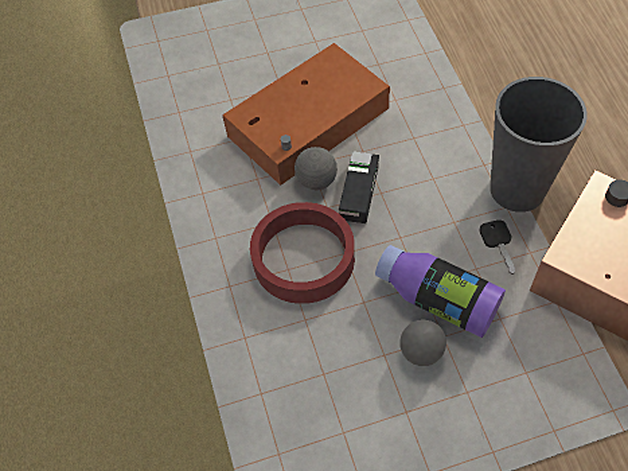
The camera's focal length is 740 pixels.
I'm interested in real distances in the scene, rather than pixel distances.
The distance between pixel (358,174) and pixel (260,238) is 11.5 cm.
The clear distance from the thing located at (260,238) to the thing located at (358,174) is 0.7 cm.
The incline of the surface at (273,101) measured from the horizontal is 0 degrees.
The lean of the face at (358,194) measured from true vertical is 90 degrees.
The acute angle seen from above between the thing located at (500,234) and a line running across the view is 76 degrees.
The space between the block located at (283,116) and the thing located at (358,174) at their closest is 2.6 cm.
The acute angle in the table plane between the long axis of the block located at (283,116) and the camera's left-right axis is 41 degrees.
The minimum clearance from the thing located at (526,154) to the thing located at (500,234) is 1.6 cm.
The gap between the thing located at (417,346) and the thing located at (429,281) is 1.0 cm.
